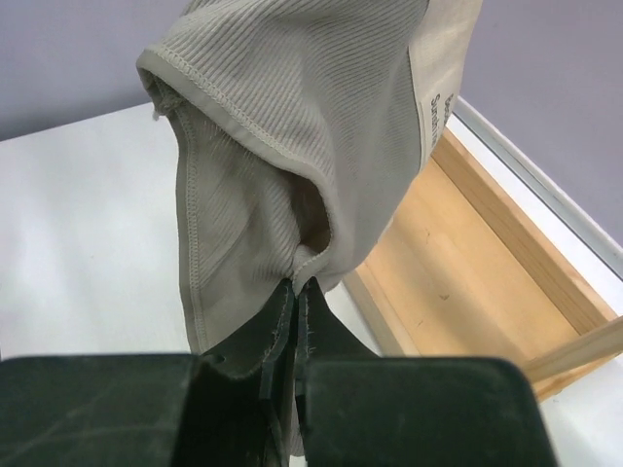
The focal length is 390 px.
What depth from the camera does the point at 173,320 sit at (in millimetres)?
429

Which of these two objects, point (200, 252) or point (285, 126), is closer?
point (285, 126)

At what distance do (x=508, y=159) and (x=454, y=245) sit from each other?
221 millimetres

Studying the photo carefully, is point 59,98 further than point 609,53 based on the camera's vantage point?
Yes

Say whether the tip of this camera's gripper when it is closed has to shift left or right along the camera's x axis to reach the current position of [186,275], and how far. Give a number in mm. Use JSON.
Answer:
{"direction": "left", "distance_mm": 46}

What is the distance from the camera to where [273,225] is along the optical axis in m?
0.142

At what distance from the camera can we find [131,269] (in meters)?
0.459

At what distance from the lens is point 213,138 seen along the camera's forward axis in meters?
0.130

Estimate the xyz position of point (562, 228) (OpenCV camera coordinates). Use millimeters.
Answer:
(354, -12, 543)

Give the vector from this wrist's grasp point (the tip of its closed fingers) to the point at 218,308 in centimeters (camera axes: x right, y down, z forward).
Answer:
(-3.5, 1.1, 1.2)

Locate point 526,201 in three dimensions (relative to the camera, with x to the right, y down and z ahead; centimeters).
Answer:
(31.4, -5.1, 56.3)

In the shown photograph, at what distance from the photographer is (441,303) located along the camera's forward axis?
0.456 metres

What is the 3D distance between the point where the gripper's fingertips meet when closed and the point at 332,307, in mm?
307

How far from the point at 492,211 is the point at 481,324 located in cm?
15.6

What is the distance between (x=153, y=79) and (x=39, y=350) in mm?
408

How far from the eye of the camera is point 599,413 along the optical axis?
40.4cm

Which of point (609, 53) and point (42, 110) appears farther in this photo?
point (42, 110)

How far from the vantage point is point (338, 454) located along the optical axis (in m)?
0.029

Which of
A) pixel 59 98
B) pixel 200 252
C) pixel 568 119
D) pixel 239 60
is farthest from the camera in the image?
pixel 59 98

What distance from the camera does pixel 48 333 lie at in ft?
1.354

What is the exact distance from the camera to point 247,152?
13.0 cm

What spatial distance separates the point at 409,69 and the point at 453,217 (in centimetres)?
39.9

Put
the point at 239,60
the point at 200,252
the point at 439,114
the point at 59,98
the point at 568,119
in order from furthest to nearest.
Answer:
the point at 59,98
the point at 568,119
the point at 439,114
the point at 200,252
the point at 239,60

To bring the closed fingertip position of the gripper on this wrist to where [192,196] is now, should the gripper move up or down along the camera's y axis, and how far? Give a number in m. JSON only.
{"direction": "up", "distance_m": 0.035}

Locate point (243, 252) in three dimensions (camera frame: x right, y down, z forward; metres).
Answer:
(-0.028, 0.006, 0.153)

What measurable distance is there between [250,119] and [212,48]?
2.3 cm

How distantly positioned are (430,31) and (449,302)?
1.181 feet
